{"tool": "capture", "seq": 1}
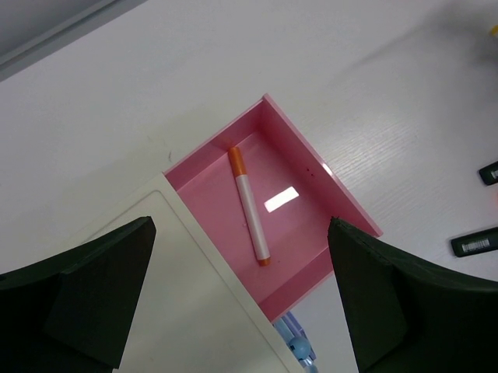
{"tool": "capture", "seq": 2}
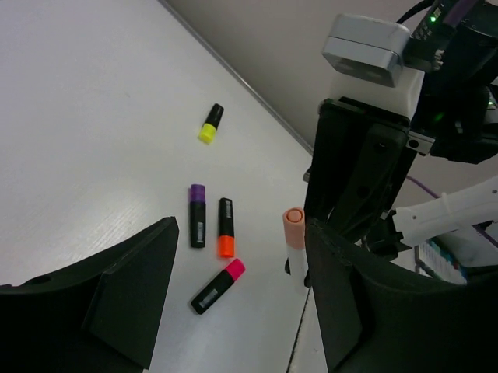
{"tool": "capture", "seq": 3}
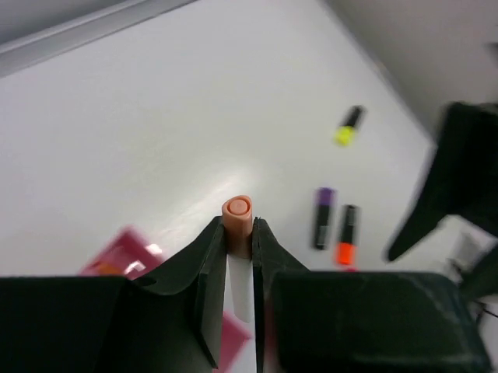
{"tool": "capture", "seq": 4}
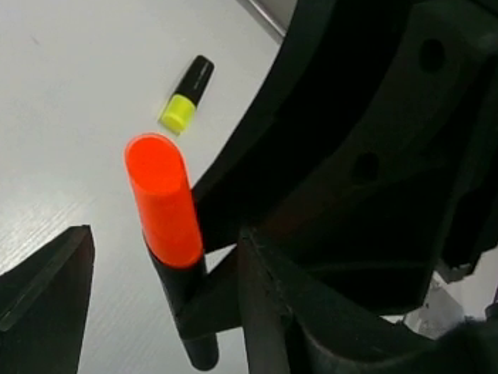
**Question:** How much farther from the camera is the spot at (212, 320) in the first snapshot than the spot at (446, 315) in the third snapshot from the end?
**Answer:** 184 mm

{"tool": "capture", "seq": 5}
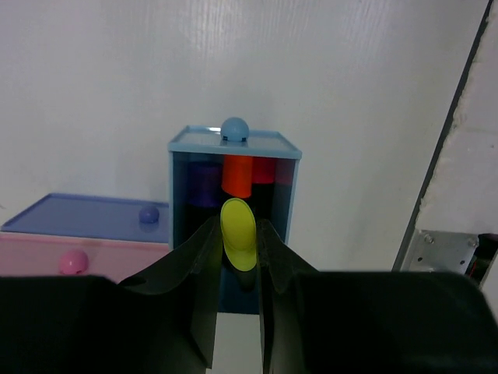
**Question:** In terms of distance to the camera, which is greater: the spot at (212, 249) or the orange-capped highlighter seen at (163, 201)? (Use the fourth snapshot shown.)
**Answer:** The spot at (212, 249)

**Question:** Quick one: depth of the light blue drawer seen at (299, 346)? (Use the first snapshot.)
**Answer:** 262 mm

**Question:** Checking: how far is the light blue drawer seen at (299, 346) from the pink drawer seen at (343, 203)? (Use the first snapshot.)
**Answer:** 128 mm

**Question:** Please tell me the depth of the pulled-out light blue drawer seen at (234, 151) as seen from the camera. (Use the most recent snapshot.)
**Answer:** 170 mm

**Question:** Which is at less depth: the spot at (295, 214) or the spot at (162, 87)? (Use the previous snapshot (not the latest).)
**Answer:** The spot at (295, 214)

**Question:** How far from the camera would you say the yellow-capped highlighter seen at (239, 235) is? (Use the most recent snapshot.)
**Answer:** 138 mm

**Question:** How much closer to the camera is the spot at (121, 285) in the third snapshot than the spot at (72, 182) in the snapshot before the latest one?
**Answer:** 427 mm

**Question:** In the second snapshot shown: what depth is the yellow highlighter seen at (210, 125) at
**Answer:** 589 mm

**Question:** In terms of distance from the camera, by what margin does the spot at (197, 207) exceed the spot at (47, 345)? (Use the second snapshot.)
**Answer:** 429 mm

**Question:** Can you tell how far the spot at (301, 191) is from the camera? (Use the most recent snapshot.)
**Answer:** 346 mm

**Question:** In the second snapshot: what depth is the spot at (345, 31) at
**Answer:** 169 mm

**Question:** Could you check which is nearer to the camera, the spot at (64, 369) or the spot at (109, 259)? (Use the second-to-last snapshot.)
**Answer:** The spot at (64, 369)

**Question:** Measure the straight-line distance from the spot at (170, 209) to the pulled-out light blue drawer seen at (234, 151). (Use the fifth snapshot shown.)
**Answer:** 51 mm

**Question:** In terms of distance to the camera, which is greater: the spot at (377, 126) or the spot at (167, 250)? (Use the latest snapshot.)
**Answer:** The spot at (377, 126)

